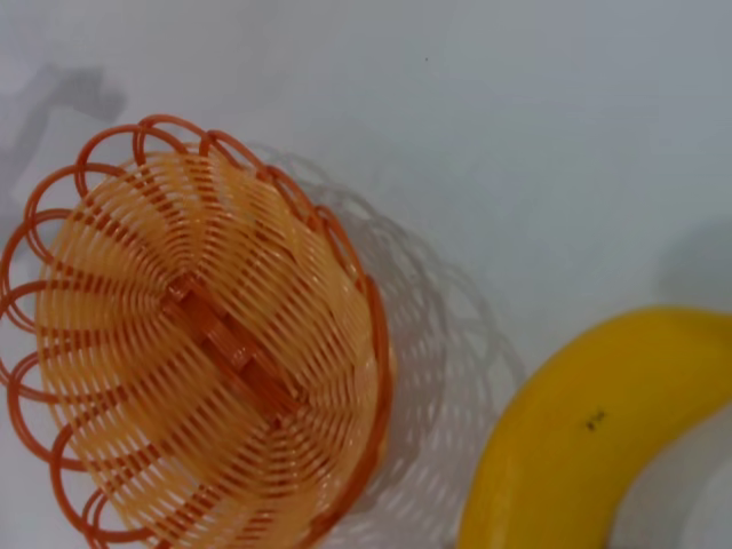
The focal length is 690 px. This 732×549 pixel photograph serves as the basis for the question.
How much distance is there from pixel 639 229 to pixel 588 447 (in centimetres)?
7.7

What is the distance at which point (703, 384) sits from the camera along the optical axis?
174 millimetres

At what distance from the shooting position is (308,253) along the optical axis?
0.767ft

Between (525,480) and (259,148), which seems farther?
(259,148)

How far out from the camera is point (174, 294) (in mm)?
275

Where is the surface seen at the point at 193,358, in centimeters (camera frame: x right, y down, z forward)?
(-6.8, 3.1, 26.3)

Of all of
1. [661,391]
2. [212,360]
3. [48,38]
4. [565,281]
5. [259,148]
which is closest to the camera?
[661,391]

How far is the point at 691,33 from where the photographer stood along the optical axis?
0.771 feet

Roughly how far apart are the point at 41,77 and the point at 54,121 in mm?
37

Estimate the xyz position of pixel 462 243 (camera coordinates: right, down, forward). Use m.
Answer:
(0.031, -0.011, 0.242)

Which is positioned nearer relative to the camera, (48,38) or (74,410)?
(74,410)

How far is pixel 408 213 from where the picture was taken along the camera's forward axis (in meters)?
0.255

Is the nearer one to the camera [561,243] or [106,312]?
[561,243]

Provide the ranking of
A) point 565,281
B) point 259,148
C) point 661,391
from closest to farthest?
point 661,391 → point 565,281 → point 259,148

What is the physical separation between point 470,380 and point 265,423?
0.073m

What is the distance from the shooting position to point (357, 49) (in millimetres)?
294

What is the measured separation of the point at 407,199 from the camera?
257mm

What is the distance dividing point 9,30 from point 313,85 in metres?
0.230

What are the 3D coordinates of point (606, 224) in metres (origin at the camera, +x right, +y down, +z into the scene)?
(0.075, -0.016, 0.223)

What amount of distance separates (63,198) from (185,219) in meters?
0.096

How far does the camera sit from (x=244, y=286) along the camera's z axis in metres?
0.262

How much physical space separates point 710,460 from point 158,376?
186 mm

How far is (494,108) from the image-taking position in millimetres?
256
